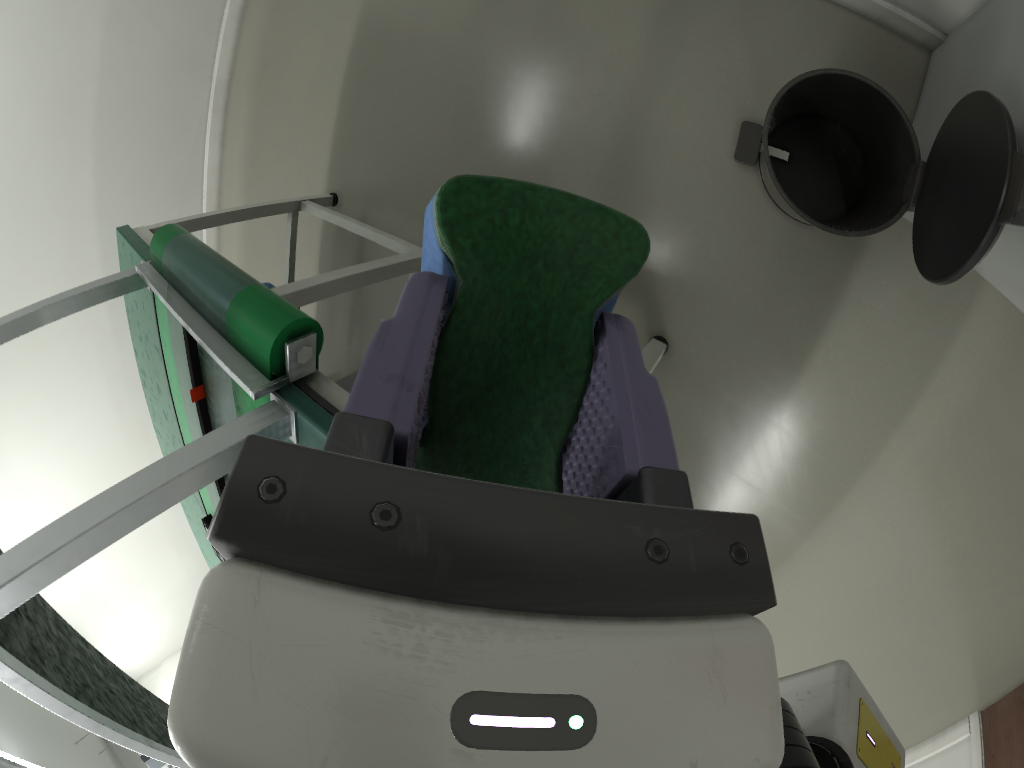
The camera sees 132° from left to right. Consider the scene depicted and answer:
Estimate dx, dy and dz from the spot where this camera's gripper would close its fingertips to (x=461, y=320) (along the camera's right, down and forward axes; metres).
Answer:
(-0.013, -0.004, -0.020)

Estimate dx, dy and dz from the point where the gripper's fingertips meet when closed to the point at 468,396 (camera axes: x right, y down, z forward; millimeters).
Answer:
(-12, 16, -12)

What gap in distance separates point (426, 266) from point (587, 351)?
0.05 meters

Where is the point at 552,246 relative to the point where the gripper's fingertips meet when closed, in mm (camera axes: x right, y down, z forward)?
(11, -23, -19)

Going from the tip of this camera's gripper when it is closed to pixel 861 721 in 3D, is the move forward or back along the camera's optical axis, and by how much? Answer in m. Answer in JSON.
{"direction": "forward", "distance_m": 0.117}

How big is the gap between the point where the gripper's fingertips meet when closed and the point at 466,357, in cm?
2.1

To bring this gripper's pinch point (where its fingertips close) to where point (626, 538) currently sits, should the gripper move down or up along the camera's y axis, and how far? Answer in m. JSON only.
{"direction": "down", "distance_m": 0.037}

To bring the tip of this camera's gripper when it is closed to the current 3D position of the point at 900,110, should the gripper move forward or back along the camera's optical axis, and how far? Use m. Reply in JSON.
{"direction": "forward", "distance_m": 0.229}

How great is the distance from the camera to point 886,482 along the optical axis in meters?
0.83

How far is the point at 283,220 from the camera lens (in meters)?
1.61

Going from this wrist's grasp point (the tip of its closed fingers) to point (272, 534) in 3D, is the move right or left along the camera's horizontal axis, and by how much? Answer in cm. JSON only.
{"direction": "left", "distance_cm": 3.3}

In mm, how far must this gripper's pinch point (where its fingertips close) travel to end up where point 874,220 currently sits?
716

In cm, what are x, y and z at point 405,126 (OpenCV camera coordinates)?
(-32.0, -77.4, 115.8)

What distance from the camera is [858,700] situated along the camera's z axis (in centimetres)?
26.6

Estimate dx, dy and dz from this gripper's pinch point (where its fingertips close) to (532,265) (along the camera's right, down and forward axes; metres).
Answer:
(0.005, -0.018, -0.018)

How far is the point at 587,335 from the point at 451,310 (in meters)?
0.04

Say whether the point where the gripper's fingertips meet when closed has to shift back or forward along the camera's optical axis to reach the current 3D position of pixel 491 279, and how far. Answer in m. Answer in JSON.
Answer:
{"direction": "back", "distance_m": 0.020}

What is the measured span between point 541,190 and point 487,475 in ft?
0.27

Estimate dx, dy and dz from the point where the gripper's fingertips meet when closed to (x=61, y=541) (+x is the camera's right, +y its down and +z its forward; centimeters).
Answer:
(-44.9, 16.9, 12.8)

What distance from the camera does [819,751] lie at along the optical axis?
22.6 centimetres
